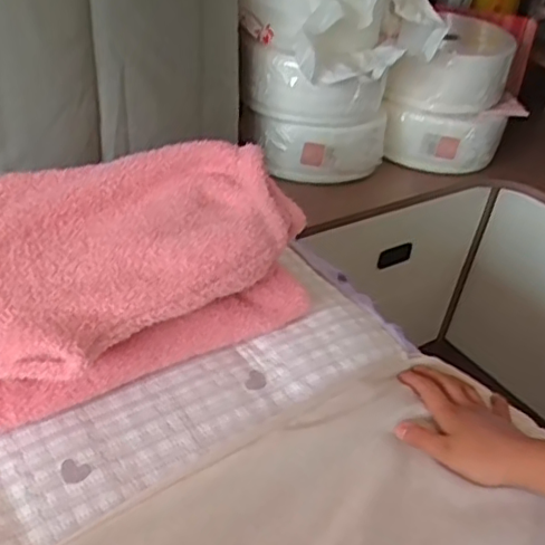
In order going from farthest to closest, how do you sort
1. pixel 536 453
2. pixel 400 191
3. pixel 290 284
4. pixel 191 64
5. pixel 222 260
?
1. pixel 400 191
2. pixel 191 64
3. pixel 290 284
4. pixel 222 260
5. pixel 536 453

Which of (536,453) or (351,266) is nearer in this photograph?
(536,453)

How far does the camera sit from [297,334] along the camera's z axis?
2.310 ft

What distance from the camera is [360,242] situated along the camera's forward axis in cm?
132.6

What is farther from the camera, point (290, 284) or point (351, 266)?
point (351, 266)

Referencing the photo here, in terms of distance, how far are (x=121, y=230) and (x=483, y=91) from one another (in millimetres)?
871

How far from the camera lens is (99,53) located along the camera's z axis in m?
0.795

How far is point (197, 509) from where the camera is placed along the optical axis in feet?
1.614

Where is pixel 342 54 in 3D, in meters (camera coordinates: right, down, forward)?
(0.107, -0.334, 1.040)

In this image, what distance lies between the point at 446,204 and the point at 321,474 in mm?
841

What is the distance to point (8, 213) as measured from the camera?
610 millimetres

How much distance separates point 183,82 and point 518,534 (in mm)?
681

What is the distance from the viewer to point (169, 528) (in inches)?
18.88

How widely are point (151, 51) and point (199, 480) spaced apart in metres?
0.566

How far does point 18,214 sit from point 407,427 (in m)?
0.407

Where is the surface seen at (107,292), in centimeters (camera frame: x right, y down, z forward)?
(-14.0, 1.7, 56.0)

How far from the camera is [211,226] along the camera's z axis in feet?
2.029

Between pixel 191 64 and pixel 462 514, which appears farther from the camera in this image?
pixel 191 64

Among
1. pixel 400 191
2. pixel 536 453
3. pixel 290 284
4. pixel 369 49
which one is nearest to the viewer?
pixel 536 453

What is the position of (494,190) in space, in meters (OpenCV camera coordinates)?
(0.426, -0.156, 1.286)

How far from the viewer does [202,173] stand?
2.251 ft

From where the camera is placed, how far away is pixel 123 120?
2.762 ft

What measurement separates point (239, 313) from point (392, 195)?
696mm
